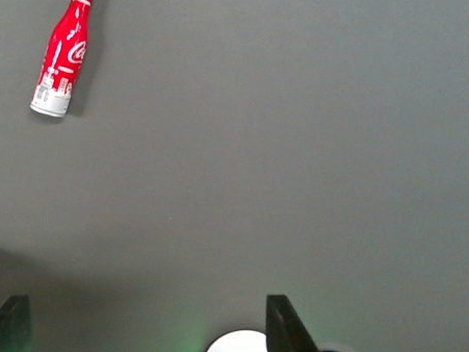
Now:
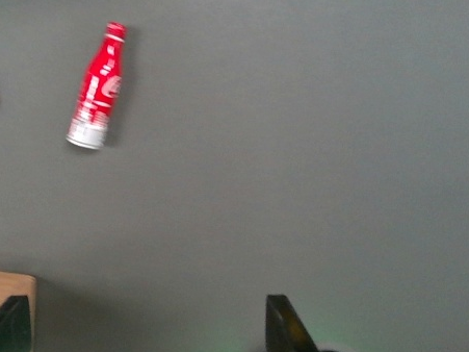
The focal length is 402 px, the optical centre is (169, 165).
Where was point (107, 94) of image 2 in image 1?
[72, 60]
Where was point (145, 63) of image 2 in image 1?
[113, 29]
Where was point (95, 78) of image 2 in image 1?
[60, 42]
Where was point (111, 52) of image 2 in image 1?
[78, 16]
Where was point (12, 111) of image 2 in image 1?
out of view
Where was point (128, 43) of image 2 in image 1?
[96, 7]
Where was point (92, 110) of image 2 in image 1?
[56, 76]
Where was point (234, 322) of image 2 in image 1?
[197, 300]
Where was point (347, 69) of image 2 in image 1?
[323, 46]
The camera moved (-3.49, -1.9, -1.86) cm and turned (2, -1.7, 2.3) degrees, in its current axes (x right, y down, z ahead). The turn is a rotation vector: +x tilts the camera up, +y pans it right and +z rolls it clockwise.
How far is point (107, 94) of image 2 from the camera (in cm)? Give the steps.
Match in image 1: (72, 60)
Lens distortion: small
Without the rotation = (72, 60) rotated by (-2, 1.7, -2.3) degrees = (81, 79)
Disparity in x = 81 - 107 = -26 px
Pixels from centre = 81 - 169 = -88 px
Depth = (focal length · move right - pixels from centre · move ahead) / disparity = (402 · (-3.49) - (-88) · (-1.86)) / (-26) = (-1402.98 - 163.68) / (-26) = -1566.66 / (-26) = 60.3 cm
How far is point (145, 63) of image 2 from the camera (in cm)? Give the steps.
Match in image 1: (113, 29)
Lens distortion: small
Without the rotation = (113, 29) rotated by (-2, 1.7, -2.3) degrees = (121, 47)
Disparity in x = 121 - 145 = -24 px
Pixels from centre = 121 - 169 = -48 px
Depth = (focal length · move right - pixels from centre · move ahead) / disparity = (402 · (-3.49) - (-48) · (-1.86)) / (-24) = (-1402.98 - 89.28) / (-24) = -1492.26 / (-24) = 62.2 cm
